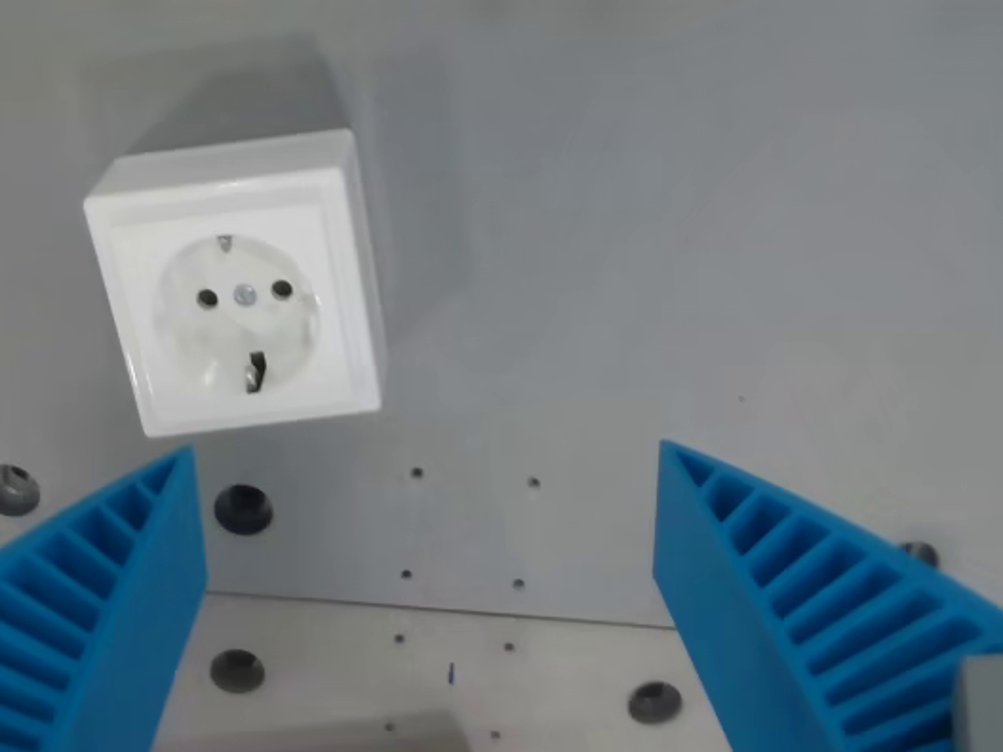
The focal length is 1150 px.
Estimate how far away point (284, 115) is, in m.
0.304
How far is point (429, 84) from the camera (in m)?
0.301
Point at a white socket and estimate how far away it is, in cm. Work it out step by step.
Location: (235, 248)
Edges: (218, 148), (253, 423)
Span in the image = sqrt((253 - 218)**2 + (423 - 148)**2) = 277 px
True span ~ 7.1 cm
Distance = focal length * true span / span in the image = 1150 * 7.1 / 277 = 29.5 cm
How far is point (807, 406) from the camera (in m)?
0.343
